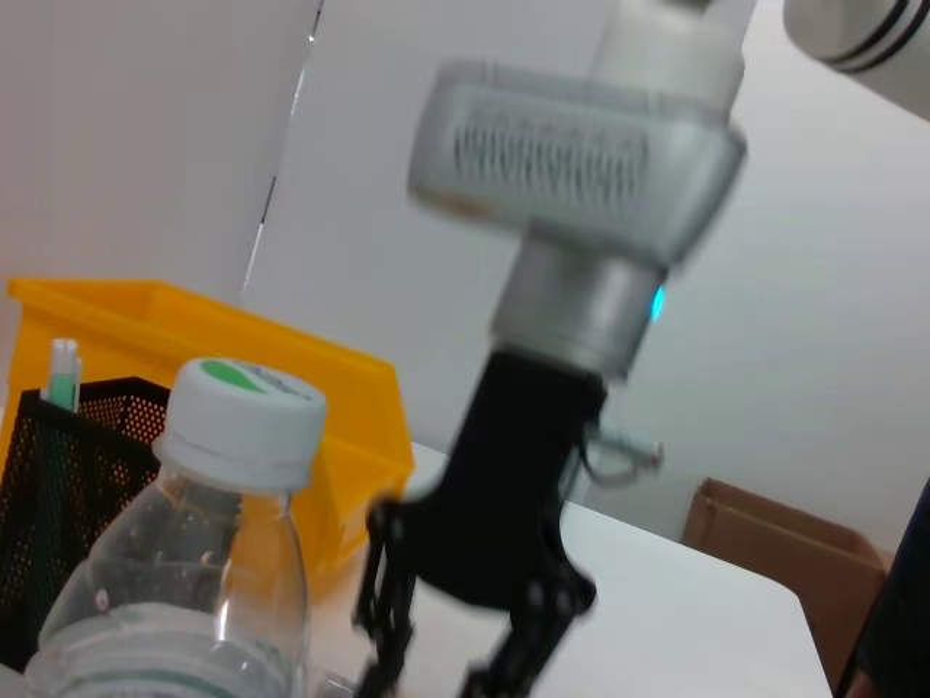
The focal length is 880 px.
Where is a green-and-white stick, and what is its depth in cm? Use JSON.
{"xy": [61, 374], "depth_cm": 35.3}
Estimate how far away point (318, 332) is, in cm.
91.0
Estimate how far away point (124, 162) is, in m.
0.664
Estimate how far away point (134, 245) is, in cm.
71.0
